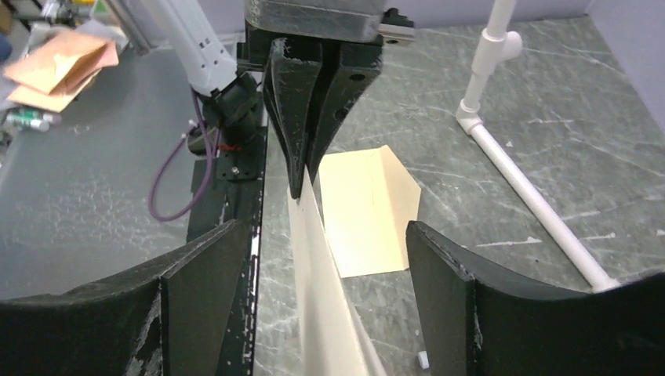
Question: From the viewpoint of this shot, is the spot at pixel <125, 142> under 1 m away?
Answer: yes

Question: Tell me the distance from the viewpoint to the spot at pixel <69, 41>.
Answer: Close to 0.708 m.

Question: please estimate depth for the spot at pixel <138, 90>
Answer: Somewhere near 0.704 m.

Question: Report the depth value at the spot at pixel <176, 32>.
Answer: Estimated at 0.420 m.

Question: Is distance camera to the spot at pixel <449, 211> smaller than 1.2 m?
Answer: yes

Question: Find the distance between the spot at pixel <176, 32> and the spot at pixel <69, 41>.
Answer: About 0.478 m, straight-line.

